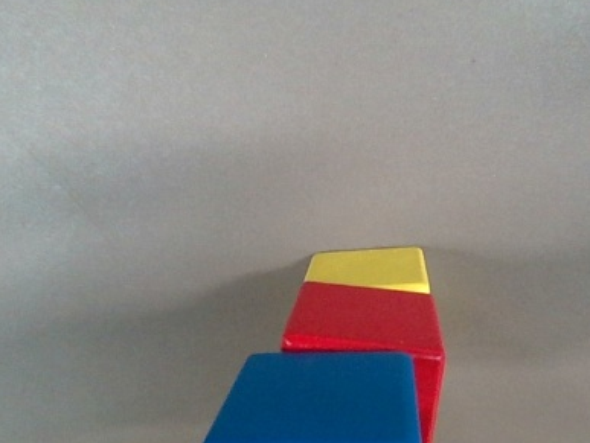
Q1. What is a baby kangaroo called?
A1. A joey

Q2. How far does the camera sit from the spot at x=116, y=124 in cm? Just the number.
A2. 26.6

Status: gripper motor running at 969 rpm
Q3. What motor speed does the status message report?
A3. 969 rpm

Q4. Do you think the spot at x=191, y=146 or the red cube at x=365, y=347 is closer to the camera?
A4. red cube at x=365, y=347

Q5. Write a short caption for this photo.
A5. Blue, red and yellow blocks

Q6. Taking depth into account, what's the distance between the red cube at x=365, y=347 and the yellow cube at x=371, y=270 in cm? Just the number.
A6. 7.0

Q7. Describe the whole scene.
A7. Three blocks with rounded edges are grouped at the bottom of the view, with blue in front, then red, then yellow. The surface around them is plain grey with soft shadows, and the rest of the view is empty.

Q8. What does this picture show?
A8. It shows a blue, a red and a yellow block against a plain grey surface.

